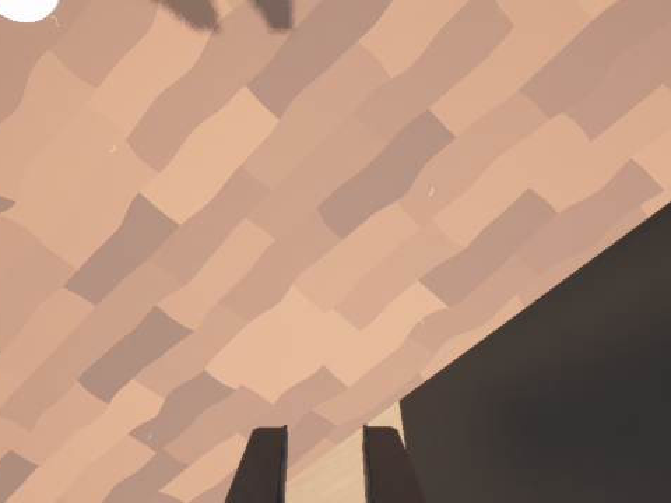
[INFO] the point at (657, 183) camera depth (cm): 24
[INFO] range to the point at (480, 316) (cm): 27
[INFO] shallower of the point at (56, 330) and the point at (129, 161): point at (129, 161)
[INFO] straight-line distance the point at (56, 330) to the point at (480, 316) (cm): 17
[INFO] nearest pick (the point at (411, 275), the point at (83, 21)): point at (83, 21)
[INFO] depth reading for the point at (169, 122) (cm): 22
